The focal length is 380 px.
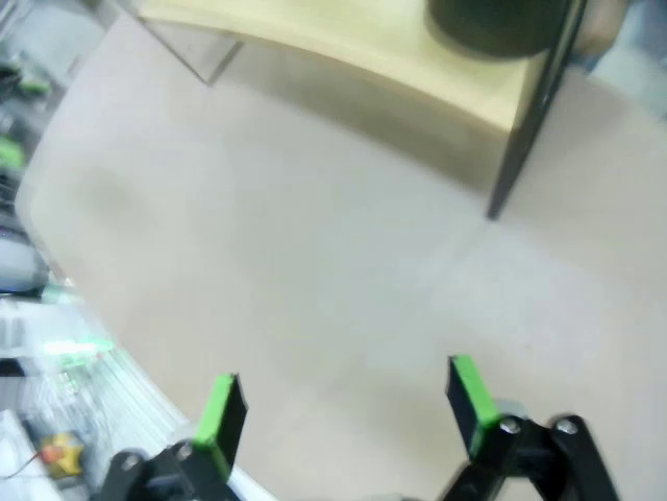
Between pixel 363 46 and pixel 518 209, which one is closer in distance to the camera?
pixel 363 46

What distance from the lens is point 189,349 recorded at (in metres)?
0.427

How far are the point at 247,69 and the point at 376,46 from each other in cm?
30.1

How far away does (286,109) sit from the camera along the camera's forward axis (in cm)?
42.6

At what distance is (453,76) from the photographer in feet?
0.650

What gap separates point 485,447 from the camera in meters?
0.086

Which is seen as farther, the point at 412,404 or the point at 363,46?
the point at 412,404

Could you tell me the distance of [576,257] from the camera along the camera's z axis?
307mm

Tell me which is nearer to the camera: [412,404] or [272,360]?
[412,404]

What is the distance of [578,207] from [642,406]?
214mm

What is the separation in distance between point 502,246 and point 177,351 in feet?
1.285

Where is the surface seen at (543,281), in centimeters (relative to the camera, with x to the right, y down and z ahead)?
(19.7, 2.2, 31.5)

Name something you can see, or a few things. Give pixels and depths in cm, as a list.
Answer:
- black cylinder [500,25]: 19.1 cm
- shelf [354,43]: 22.2 cm

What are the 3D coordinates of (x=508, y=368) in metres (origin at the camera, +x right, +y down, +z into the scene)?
(0.162, 0.103, 0.314)

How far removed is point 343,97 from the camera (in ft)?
1.327

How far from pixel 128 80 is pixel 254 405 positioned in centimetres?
57.1

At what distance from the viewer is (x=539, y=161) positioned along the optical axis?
330mm

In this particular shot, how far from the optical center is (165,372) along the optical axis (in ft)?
1.429
